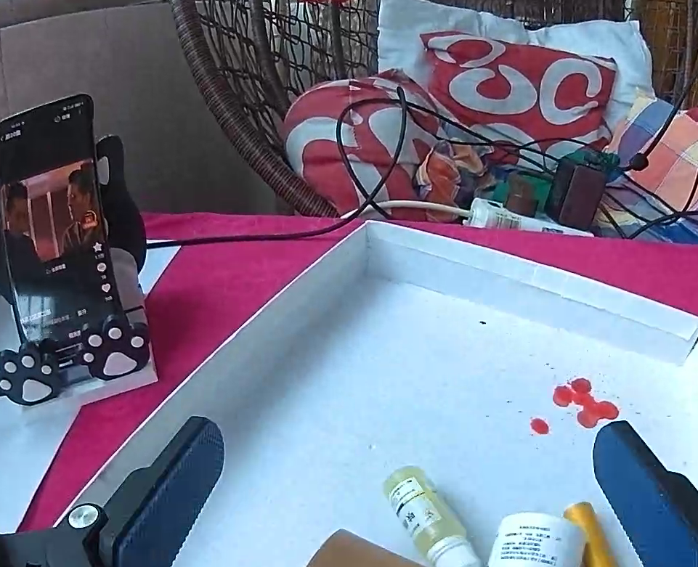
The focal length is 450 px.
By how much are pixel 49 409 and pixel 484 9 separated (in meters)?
1.016

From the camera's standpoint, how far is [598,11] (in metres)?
0.730

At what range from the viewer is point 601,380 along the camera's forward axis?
23.4 cm

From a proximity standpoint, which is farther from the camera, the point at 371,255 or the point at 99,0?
the point at 99,0

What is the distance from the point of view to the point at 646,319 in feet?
0.782

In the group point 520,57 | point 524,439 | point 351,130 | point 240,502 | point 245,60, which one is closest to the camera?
point 240,502

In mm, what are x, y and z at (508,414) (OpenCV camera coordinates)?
(84, 70, 220)

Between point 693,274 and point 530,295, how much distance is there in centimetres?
20.4

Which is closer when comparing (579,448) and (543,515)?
(543,515)

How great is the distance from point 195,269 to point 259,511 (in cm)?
21.3

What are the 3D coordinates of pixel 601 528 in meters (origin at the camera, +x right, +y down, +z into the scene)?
(0.107, 0.107, 0.150)

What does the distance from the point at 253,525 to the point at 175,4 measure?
43.8 cm

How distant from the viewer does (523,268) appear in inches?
10.80

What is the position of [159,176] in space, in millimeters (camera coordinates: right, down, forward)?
(-292, -162, 627)

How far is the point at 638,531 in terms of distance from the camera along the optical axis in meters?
0.069

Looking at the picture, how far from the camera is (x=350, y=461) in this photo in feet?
0.664

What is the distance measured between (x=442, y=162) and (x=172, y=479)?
416 mm

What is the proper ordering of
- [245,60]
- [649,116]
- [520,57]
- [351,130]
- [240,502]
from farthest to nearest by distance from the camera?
[520,57] > [649,116] > [245,60] > [351,130] > [240,502]

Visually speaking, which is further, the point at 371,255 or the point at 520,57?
the point at 520,57

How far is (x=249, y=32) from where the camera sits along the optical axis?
53.0cm

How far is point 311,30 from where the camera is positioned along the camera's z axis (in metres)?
0.655

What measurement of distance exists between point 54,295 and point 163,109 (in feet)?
1.625

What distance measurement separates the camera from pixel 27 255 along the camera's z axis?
0.219 m
